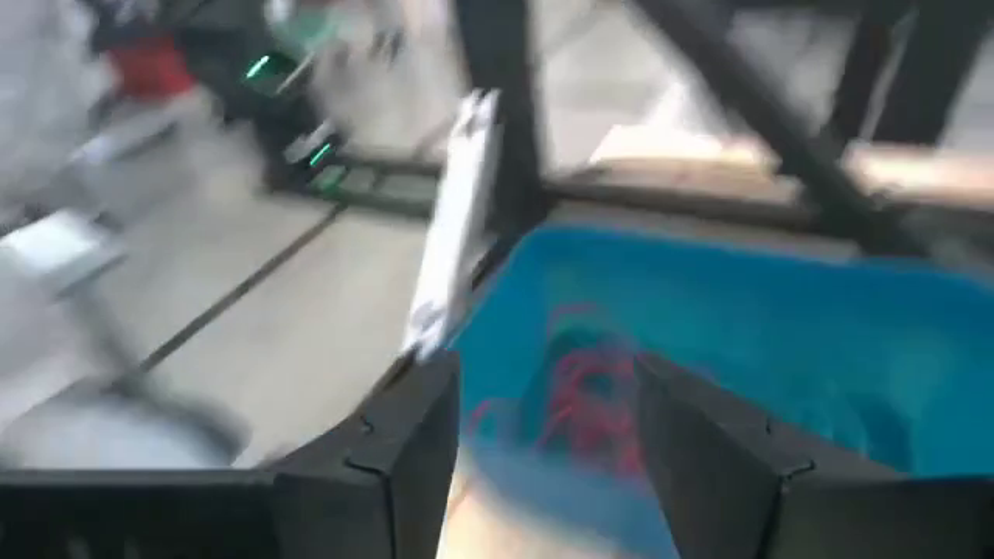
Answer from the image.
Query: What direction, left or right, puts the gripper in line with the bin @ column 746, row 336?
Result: right
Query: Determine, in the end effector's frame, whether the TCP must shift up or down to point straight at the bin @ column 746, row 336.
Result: down
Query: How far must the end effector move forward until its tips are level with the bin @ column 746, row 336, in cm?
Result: 11.7
